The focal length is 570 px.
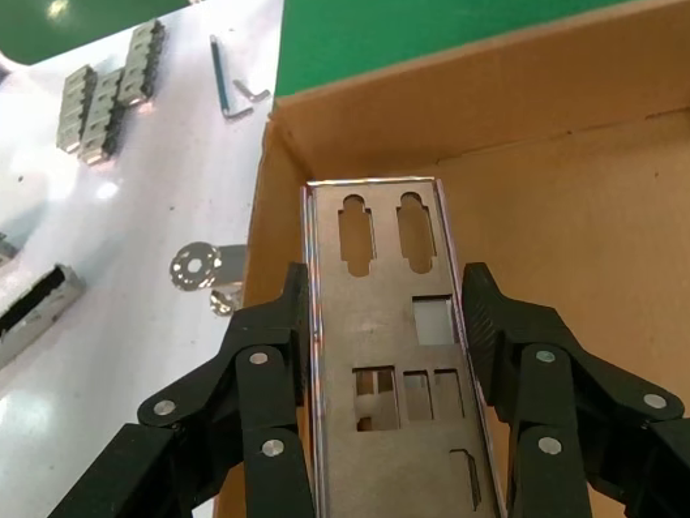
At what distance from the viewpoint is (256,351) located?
12.4 cm

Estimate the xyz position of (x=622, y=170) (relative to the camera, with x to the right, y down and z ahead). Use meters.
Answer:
(0.114, -0.036, 0.232)

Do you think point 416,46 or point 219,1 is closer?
point 416,46

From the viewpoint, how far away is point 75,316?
0.460 m

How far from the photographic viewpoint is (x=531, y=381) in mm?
110

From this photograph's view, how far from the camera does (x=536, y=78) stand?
22.6 cm

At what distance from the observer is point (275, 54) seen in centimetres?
53.2

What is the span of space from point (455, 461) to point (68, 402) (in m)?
0.373

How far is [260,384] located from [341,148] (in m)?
0.165

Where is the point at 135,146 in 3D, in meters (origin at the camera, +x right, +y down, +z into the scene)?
(-0.198, -0.106, 0.537)

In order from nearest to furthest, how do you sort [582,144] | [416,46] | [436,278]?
[436,278]
[582,144]
[416,46]

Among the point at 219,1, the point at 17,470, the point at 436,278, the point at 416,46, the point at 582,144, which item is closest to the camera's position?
the point at 436,278

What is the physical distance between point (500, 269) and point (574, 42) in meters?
0.090

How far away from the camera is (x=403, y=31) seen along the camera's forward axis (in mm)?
325

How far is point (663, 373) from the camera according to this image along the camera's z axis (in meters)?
0.191

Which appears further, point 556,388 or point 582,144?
point 582,144

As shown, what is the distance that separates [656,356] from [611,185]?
0.242 feet

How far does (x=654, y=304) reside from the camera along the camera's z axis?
0.667ft

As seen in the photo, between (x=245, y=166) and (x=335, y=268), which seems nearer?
(x=335, y=268)

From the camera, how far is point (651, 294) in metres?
0.205

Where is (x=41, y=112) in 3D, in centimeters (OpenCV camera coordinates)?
(-34.0, -16.3, 63.6)

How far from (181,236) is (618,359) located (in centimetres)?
34.8

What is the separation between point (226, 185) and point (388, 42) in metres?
0.196
